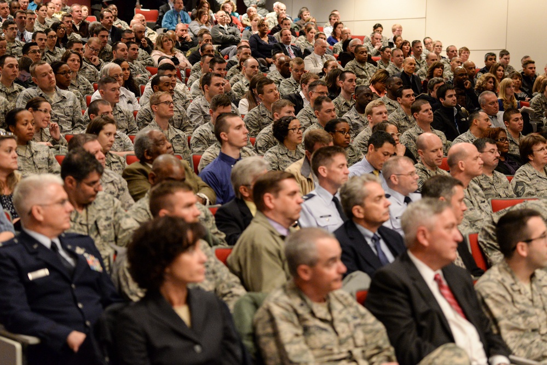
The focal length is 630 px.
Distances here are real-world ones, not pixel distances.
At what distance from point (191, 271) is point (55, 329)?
57cm

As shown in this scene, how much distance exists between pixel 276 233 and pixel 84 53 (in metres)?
5.63

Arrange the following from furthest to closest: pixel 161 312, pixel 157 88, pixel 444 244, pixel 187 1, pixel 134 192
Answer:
pixel 187 1
pixel 157 88
pixel 134 192
pixel 444 244
pixel 161 312

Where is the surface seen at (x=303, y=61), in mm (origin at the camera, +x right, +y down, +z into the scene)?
(350, -1432, 7453)

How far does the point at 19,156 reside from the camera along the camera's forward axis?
402cm

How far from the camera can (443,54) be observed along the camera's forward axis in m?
12.0

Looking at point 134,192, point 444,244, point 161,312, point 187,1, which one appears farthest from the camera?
point 187,1

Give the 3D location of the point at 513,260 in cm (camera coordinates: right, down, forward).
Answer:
(95, 31, 248)

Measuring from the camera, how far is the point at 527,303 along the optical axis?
2.41 meters

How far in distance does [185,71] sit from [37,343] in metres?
6.53

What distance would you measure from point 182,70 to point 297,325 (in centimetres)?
677

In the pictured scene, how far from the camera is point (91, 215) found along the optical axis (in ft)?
9.27

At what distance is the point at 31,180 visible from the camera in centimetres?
229

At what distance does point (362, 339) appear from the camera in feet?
6.69

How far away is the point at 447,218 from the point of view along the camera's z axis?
229cm

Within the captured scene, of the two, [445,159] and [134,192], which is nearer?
[134,192]

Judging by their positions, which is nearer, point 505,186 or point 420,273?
point 420,273

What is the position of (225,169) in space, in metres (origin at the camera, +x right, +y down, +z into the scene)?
(-0.31, -0.08, 4.05)

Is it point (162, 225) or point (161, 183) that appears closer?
point (162, 225)

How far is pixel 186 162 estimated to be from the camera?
12.9ft

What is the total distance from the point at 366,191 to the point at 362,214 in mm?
99

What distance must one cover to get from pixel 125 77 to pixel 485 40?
727cm

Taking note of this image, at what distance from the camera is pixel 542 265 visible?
2.47 meters
